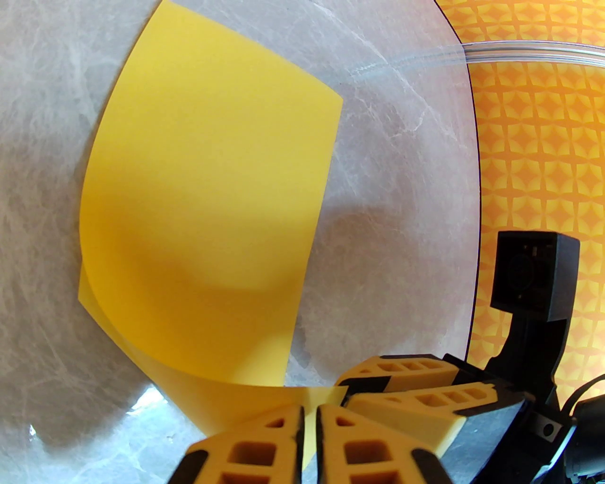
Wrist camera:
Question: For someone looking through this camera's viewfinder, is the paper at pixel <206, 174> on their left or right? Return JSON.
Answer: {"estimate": "left"}

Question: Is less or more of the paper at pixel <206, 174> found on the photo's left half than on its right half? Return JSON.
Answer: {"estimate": "more"}

